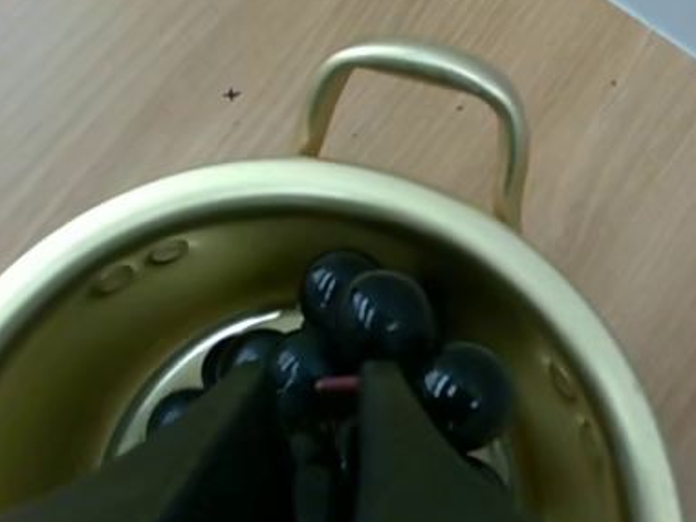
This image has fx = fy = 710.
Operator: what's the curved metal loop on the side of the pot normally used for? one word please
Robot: lifting
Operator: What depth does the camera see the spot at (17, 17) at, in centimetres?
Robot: 26 cm
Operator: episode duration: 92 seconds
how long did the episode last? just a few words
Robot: 92 seconds
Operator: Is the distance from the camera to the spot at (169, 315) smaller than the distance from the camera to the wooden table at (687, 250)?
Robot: Yes
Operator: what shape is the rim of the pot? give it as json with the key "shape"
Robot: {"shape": "round"}
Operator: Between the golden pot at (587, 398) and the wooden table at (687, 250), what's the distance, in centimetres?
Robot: 10 cm
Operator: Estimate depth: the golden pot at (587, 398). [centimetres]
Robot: 15 cm
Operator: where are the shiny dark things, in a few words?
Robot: inside the gold pot
